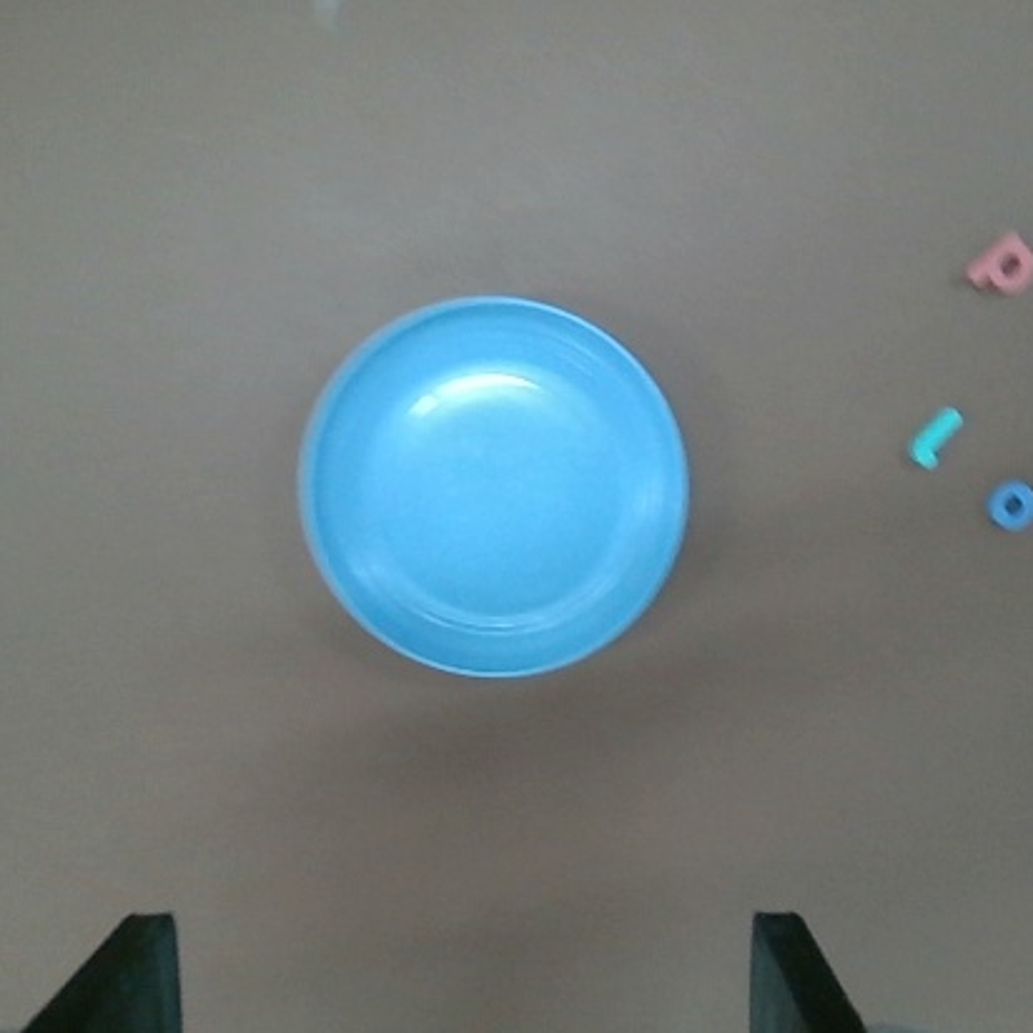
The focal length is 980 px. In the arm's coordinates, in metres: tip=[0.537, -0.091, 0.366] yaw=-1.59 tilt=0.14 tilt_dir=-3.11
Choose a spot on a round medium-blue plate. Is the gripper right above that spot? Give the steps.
Round medium-blue plate: at (495, 490)
Spot straight below the gripper: (504, 526)
Gap right in the picture ≈ -0.004 m
Gap up in the picture ≈ 0.020 m
Picture right, in the arm's axes = (cos(yaw), sin(yaw)) = (cos(-1.59), sin(-1.59)) = (-0.019, -1.000)
Picture up, in the arm's axes = (-sin(yaw), cos(yaw)) = (1.000, -0.019)
Move = gap right * picture right + gap up * picture up = -0.004 * (-0.019, -1.000) + 0.020 * (1.000, -0.019) = (0.020, 0.004) m
Goal = tip + move = (0.537, -0.091) + (0.020, 0.004) = (0.557, -0.087) m
Distance to move = sqrt(0.020^2 + 0.004^2) = 0.02040 m
Lined up (within 0.02 m)? 0.02040 >= 0.02, so no
